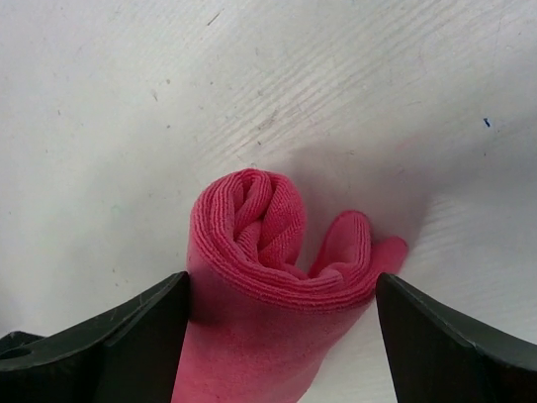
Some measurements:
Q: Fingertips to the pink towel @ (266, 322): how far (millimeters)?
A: 17
